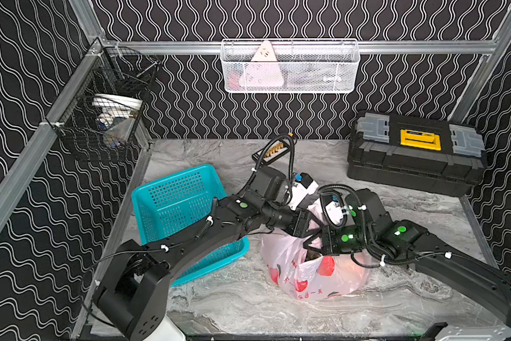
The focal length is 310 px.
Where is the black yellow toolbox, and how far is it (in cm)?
(455, 152), 95.5 cm
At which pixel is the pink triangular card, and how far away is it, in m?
(254, 74), 0.889 m
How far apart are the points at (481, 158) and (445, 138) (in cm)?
11.8
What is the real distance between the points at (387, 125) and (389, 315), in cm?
57.6
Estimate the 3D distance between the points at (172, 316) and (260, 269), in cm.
26.4
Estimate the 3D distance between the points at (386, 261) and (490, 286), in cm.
17.0
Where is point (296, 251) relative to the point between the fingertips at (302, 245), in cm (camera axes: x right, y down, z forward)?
-1.5, 2.0, 2.2
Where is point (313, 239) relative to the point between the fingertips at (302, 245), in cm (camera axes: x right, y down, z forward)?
2.4, -2.0, -2.2
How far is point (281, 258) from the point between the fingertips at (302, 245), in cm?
7.3
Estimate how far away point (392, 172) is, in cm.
100.5
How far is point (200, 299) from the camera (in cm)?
85.6
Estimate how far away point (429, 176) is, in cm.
99.2
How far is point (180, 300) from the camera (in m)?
0.85
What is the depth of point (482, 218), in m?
1.04
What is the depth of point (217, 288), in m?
0.88
